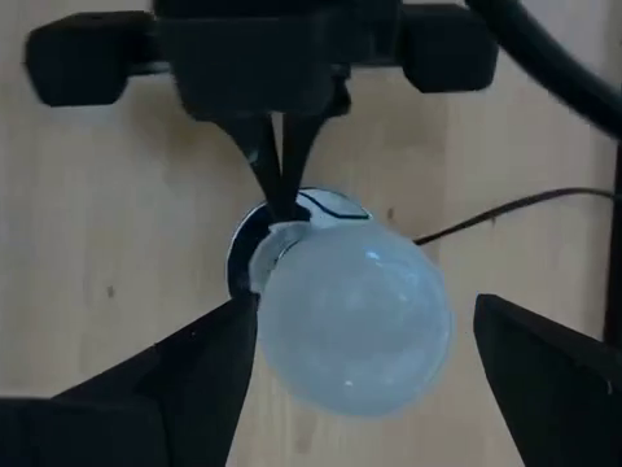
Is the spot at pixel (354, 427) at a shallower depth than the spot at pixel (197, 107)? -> no
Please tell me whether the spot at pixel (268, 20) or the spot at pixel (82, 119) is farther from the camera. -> the spot at pixel (82, 119)
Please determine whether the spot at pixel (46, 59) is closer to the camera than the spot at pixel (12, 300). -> yes
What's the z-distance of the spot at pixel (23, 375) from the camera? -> 24.8 centimeters
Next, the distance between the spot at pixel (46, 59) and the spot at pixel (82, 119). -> 8.3 centimeters
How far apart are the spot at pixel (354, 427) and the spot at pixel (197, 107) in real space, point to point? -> 22.7 centimeters
